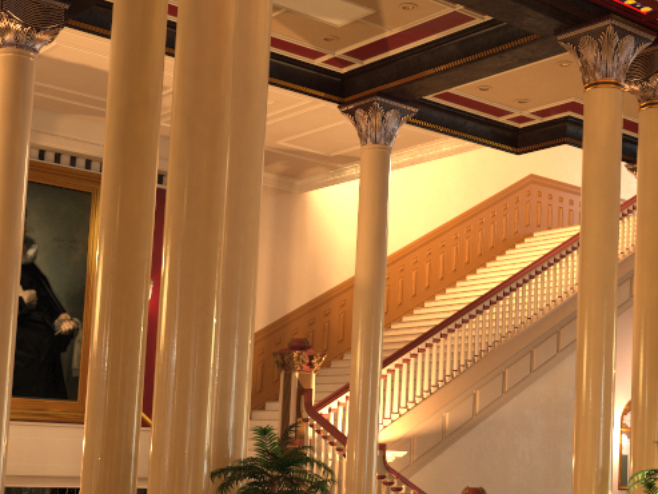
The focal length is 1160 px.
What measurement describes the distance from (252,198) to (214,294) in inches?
55.3

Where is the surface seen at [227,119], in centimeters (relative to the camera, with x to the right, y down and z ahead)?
(-59, -74, 691)

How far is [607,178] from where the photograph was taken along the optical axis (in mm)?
10466

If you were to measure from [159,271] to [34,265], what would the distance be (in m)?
1.92

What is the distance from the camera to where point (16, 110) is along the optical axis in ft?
34.2

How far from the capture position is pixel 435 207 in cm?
2077

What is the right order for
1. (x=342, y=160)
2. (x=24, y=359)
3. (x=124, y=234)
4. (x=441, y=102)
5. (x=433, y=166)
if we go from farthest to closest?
(x=433, y=166), (x=342, y=160), (x=24, y=359), (x=441, y=102), (x=124, y=234)

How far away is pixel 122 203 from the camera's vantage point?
24.2 feet

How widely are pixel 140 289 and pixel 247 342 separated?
876 millimetres

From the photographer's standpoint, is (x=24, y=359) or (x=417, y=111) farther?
(x=24, y=359)

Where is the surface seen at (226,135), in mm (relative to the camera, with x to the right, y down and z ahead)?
(-598, -642, 6889)

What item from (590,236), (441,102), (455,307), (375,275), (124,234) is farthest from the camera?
(455,307)

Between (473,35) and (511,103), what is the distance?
247cm

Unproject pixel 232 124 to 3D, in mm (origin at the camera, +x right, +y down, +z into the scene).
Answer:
(-650, -817, 8002)

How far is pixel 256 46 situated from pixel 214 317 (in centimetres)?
228

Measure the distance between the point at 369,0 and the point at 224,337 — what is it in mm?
4633

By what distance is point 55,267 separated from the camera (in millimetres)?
15797

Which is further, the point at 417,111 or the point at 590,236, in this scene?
the point at 417,111

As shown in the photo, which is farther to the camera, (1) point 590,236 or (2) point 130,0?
(1) point 590,236

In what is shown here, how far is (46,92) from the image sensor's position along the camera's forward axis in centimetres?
1484

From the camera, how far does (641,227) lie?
11001 millimetres

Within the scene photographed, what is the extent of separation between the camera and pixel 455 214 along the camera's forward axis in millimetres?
21068

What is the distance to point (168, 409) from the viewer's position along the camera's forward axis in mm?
6506
